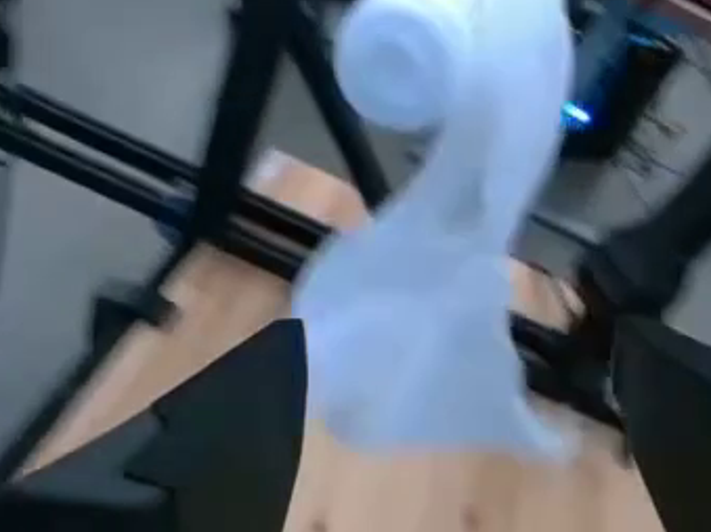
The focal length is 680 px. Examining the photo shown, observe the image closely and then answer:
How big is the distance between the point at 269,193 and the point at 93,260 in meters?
0.90

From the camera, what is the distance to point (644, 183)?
2637 mm

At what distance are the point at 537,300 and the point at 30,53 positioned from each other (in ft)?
5.61

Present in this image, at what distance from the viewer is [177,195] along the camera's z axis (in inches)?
23.66

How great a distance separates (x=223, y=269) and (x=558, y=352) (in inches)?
12.22

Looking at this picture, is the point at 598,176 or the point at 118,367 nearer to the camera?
the point at 118,367

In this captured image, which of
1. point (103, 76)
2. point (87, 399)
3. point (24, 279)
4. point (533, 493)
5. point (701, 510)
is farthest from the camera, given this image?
point (103, 76)

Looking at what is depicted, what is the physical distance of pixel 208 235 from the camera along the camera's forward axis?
605mm

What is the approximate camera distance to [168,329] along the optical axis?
529mm

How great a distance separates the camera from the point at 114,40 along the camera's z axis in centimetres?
206.7

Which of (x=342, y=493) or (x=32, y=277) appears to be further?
(x=32, y=277)

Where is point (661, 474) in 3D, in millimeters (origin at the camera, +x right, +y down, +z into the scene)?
(41, 28, 89)

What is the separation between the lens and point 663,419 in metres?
0.09

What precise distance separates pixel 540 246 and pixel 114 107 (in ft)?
4.22

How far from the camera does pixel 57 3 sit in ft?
6.93

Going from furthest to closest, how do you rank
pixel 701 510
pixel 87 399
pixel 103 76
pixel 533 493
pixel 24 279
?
pixel 103 76, pixel 24 279, pixel 533 493, pixel 87 399, pixel 701 510

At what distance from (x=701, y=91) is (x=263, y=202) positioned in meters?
3.51

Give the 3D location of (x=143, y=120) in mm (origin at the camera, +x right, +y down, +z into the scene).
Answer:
(-565, -393, 1836)

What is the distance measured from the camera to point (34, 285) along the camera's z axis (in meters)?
1.36

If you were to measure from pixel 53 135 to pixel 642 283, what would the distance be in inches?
21.02

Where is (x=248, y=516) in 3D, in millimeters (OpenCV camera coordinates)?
(-13, 30, 82)

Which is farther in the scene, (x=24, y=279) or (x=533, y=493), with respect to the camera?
(x=24, y=279)

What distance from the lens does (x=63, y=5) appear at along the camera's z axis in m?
2.11
